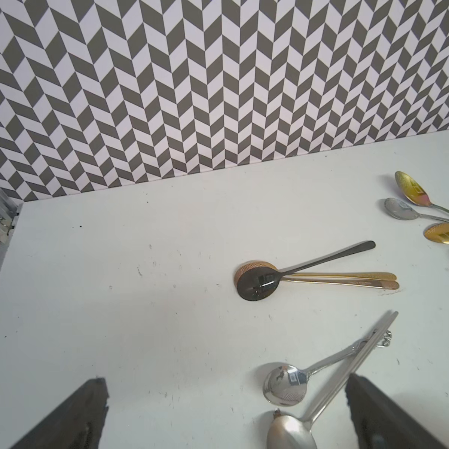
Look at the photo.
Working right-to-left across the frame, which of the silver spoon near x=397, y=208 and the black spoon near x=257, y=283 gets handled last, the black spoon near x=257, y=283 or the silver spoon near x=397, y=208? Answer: the black spoon
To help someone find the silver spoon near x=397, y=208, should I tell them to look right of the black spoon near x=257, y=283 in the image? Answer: yes
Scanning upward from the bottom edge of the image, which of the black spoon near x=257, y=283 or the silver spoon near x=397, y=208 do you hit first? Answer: the black spoon
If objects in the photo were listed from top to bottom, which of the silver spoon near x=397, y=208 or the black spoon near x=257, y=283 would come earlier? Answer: the silver spoon
